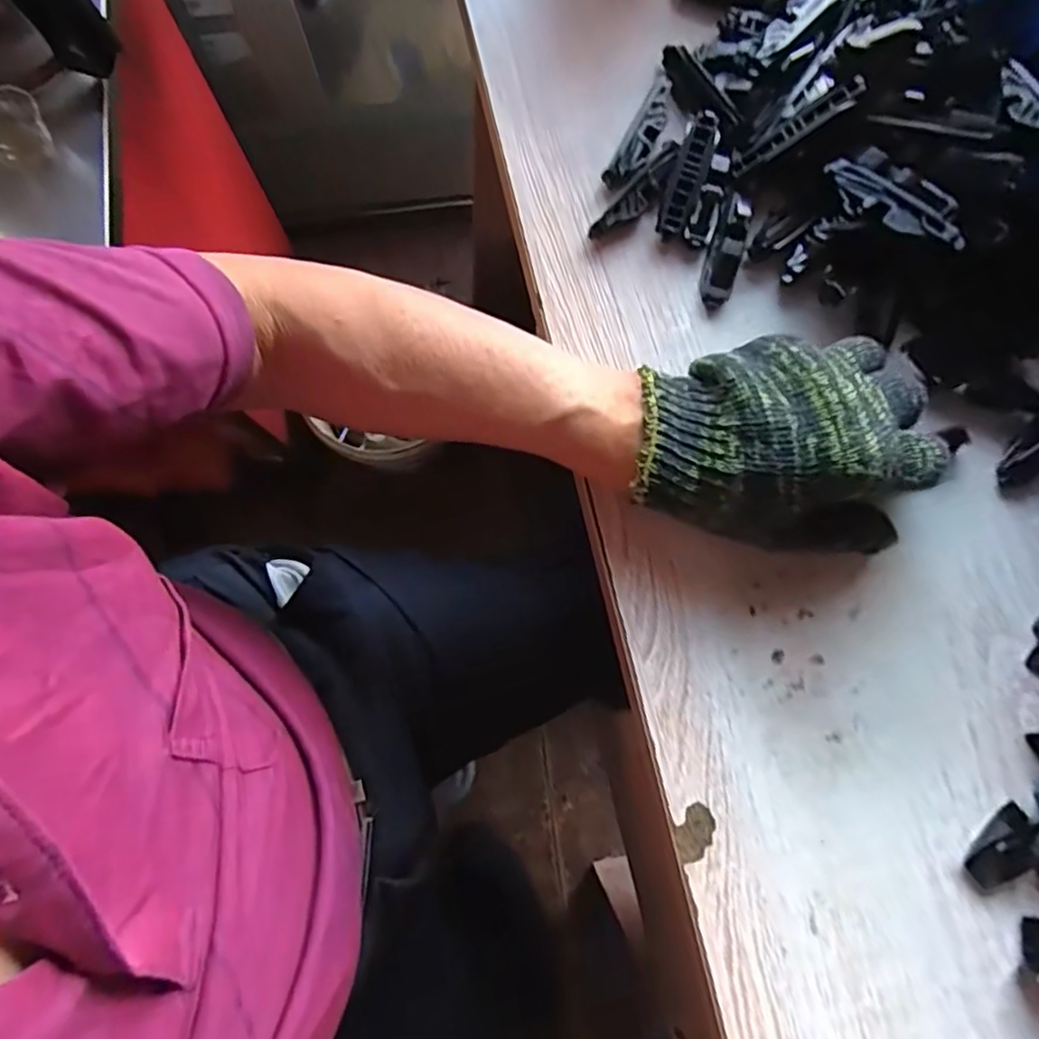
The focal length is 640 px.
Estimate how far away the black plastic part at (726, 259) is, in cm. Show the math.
Endpoints: (745, 196), (708, 312)
True size ≈ 7.2 cm
Size in pixels = √((745 - 708)² + (312 - 196)²) = 122 px
Depth = focal length · true size / size in pixels = 640 · 7.2 / 122 = 37.8 cm
